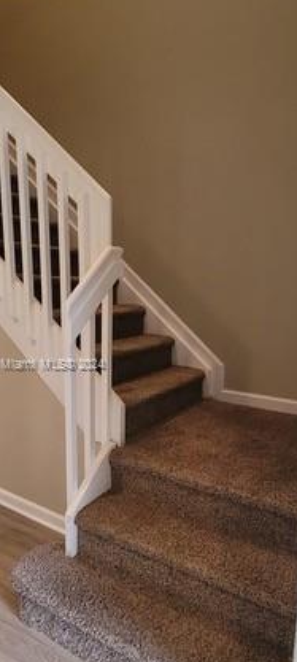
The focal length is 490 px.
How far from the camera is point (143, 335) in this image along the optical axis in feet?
9.88

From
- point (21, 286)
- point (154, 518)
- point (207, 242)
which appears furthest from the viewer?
point (207, 242)

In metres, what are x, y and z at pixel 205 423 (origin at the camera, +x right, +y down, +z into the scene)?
(0.29, 0.48, 2.50)

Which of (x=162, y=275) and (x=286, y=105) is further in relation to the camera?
(x=162, y=275)

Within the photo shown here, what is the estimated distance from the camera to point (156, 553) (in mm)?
1712

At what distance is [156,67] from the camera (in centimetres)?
291

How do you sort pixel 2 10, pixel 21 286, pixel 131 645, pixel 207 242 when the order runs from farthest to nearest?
pixel 2 10 > pixel 207 242 > pixel 21 286 > pixel 131 645

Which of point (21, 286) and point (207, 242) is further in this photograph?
point (207, 242)

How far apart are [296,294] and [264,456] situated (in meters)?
0.92

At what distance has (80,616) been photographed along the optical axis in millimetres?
1624

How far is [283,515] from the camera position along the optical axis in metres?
1.71

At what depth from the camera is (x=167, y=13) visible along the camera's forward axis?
9.29 feet

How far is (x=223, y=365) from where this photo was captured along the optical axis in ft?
9.46

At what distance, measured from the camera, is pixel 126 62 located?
3.03 meters

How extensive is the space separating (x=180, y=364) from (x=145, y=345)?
0.34 meters

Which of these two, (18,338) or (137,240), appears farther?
(137,240)

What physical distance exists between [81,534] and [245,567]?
2.22 feet

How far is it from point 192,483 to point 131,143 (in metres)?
2.11

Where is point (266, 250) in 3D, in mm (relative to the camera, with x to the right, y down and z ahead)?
(631, -428, 2669)

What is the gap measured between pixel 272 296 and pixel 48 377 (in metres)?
1.27

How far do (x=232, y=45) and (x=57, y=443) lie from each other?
7.30 ft

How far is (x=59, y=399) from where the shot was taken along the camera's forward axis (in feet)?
7.53

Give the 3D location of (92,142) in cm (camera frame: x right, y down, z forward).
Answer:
(-36, -121, 325)
